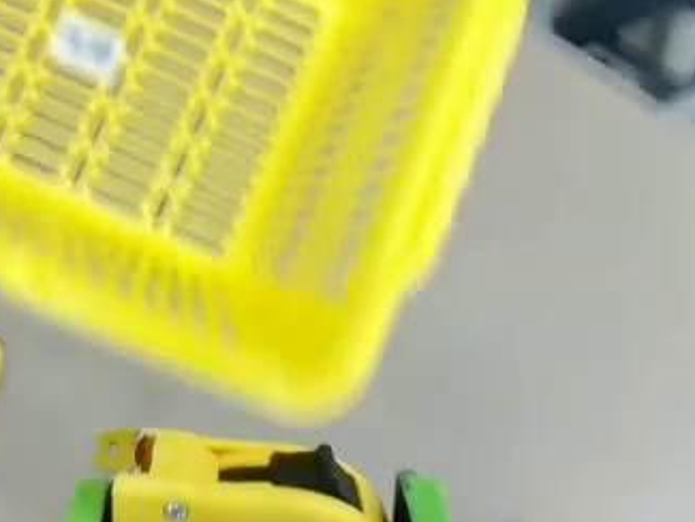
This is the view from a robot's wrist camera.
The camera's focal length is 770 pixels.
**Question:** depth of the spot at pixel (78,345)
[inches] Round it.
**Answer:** 17

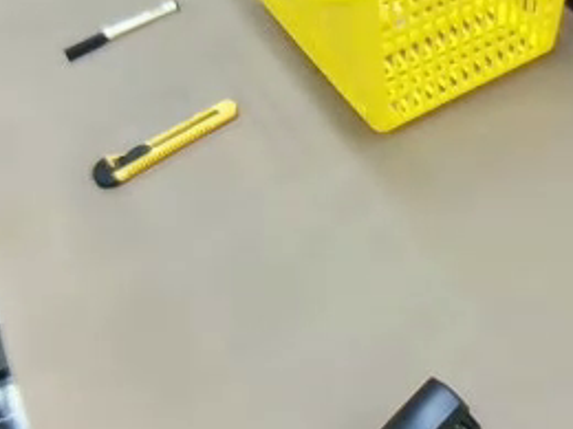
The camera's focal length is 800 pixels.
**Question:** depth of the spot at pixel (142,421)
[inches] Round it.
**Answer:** 22

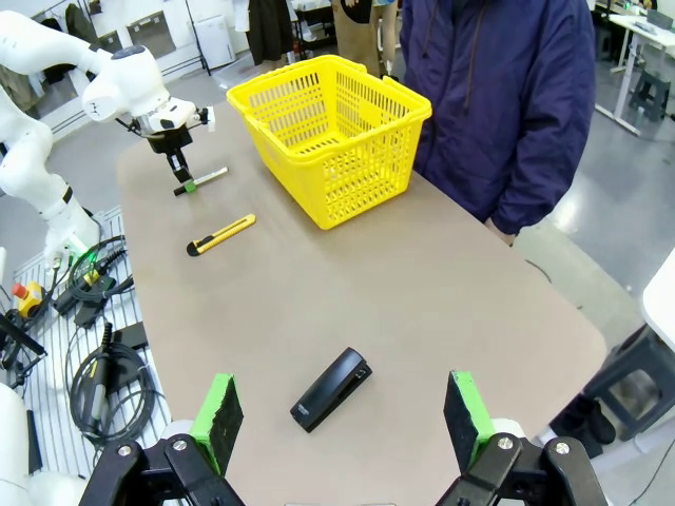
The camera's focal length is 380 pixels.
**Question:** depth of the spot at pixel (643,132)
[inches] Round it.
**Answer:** 91

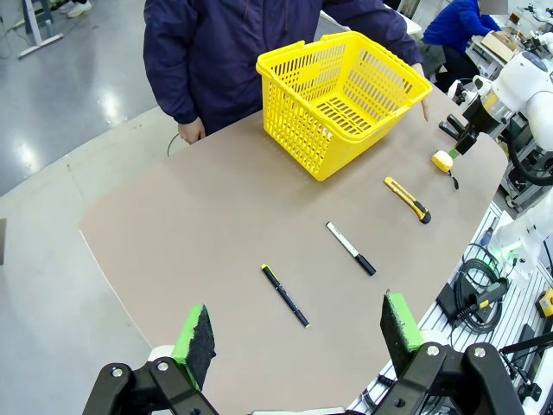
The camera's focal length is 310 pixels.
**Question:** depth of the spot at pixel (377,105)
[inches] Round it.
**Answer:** 30

